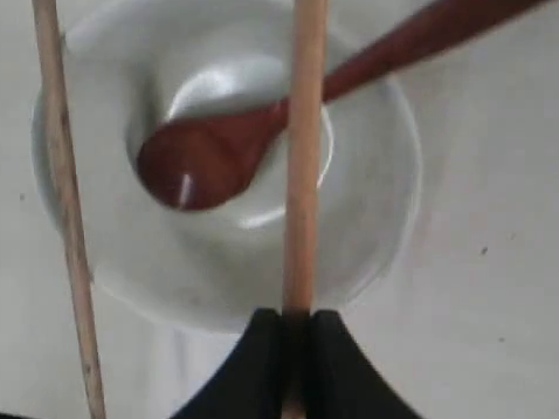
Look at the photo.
Would you say the off-white round bowl at (370, 248) is behind point (451, 169), depth-wise, from the camera's view? Return JSON.
Answer:
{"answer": false}
Would you say point (234, 138) is behind point (248, 409), depth-wise, from the camera's view? Return JSON.
Answer:
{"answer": true}
Using depth, how far is point (248, 409) from the off-white round bowl at (370, 248)? Use inches. Return JSON.
Answer:
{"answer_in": 4.9}
From where this photo was taken, how far away is point (511, 50)? Use inches. Return JSON.
Answer:
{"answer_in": 8.2}
the depth at point (434, 90)? Use inches. Return JSON.
Answer:
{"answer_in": 8.6}
Estimate the distance between the camera and point (68, 18). Use inches. Return JSON.
Answer:
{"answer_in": 9.0}
